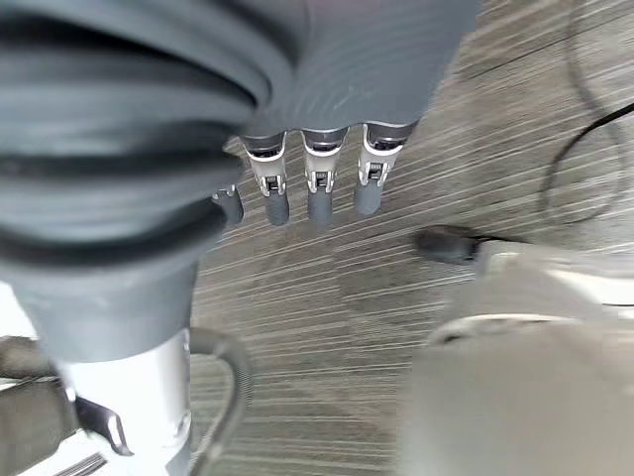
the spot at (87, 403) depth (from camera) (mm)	61
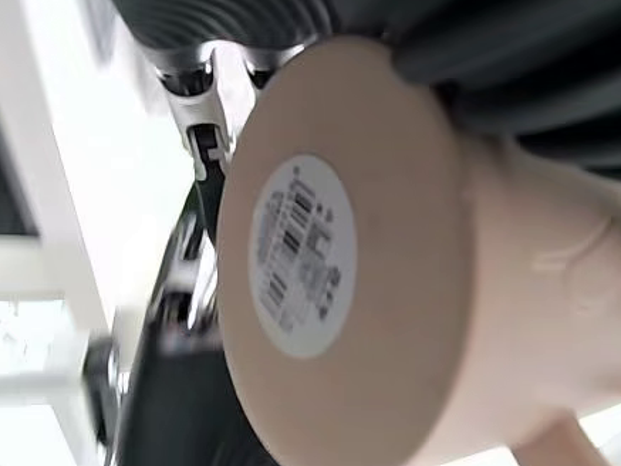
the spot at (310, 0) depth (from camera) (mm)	89
